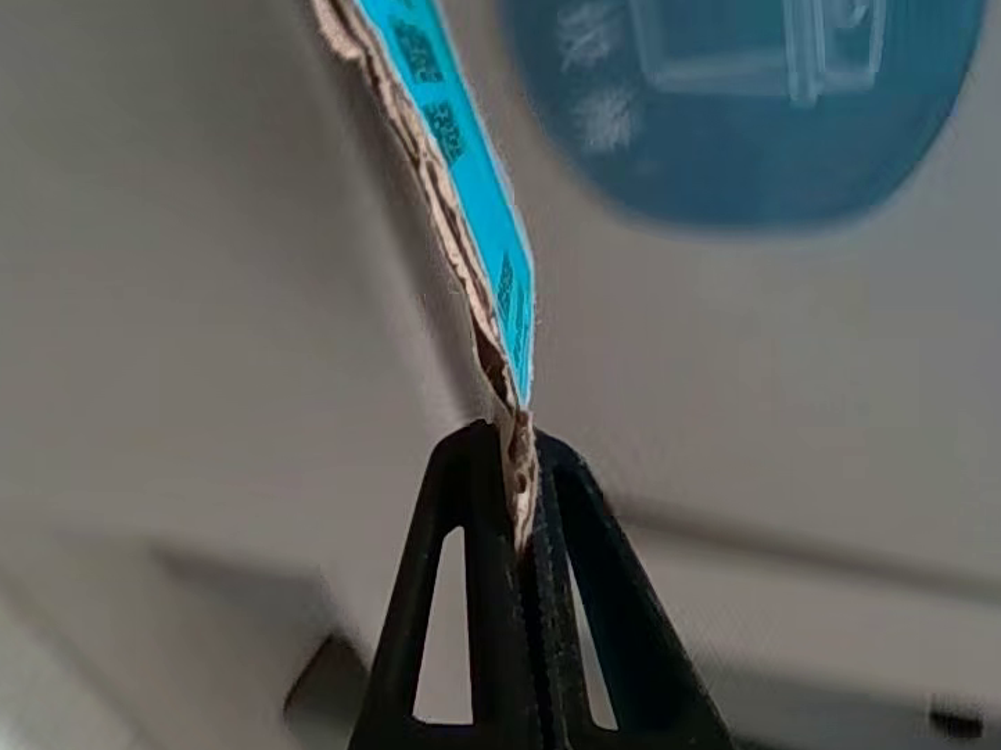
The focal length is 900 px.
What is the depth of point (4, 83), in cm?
25.0
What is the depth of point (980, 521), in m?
0.217
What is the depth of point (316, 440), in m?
0.317
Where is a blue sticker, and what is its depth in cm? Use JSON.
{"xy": [742, 103], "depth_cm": 17.4}
